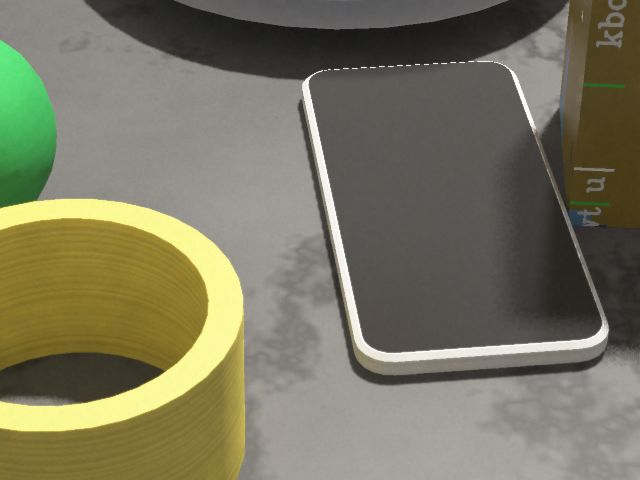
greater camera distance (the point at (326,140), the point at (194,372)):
The point at (326,140)
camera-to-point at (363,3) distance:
70.8 cm
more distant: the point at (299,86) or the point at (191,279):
The point at (299,86)
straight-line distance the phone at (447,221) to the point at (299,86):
9.9 cm
